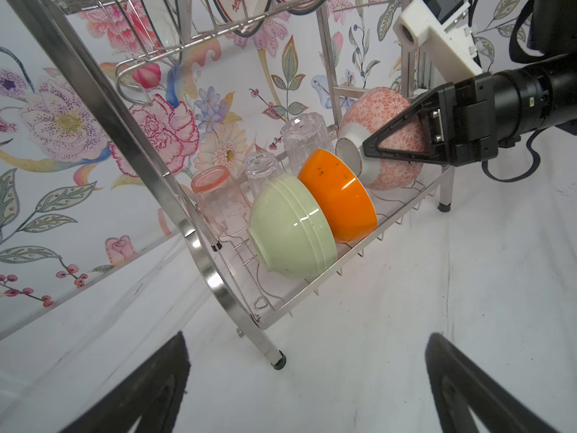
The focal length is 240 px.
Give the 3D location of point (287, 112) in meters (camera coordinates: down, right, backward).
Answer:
(-0.239, -0.001, -0.590)

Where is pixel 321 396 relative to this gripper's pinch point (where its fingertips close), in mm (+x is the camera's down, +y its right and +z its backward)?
(117, 27, -148)

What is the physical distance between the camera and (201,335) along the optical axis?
334mm

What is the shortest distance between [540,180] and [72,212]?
2.533 feet

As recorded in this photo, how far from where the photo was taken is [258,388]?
0.267 meters

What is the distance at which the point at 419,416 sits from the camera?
209mm

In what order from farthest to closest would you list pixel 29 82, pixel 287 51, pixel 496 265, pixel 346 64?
pixel 346 64 → pixel 287 51 → pixel 29 82 → pixel 496 265

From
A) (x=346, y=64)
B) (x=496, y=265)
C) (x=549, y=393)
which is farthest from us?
(x=346, y=64)

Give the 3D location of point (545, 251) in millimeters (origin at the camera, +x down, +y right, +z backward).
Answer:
(39, 307, -267)

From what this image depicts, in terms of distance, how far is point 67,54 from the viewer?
148 millimetres

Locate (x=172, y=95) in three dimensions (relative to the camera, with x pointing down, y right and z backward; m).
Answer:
(-0.209, -0.213, -0.464)

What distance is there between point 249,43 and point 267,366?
1.738 ft

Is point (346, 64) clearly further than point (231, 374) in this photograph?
Yes

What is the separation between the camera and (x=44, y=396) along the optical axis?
0.342 m

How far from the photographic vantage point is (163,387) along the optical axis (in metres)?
0.084

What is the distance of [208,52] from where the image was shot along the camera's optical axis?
463mm

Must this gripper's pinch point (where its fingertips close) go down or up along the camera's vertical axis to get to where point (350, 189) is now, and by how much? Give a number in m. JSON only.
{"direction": "up", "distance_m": 0.074}

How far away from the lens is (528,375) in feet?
0.663

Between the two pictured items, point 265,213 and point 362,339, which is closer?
point 265,213

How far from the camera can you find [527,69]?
195 millimetres

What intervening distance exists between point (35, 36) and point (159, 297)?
0.344 meters

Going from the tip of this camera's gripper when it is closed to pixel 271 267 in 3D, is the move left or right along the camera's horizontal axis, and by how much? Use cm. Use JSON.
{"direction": "left", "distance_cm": 2.3}

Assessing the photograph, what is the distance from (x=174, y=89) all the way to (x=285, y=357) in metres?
0.460

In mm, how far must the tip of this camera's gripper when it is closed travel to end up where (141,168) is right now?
174

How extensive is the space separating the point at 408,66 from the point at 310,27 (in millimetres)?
345

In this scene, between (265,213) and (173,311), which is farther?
(173,311)

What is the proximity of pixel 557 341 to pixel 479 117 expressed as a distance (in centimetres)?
21.1
